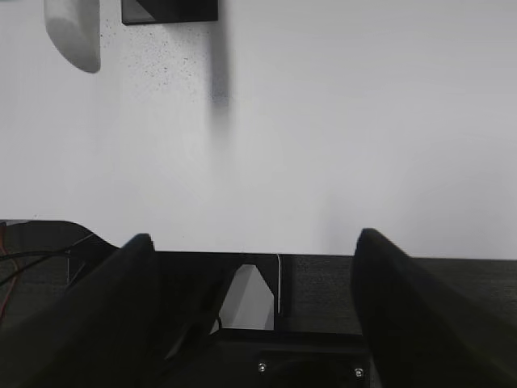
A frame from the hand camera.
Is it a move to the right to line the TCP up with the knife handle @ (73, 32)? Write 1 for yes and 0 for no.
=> 0
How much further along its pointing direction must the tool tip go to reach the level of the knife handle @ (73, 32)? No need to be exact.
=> about 0.09 m
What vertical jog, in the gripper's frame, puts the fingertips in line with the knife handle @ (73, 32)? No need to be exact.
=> up by 0.06 m
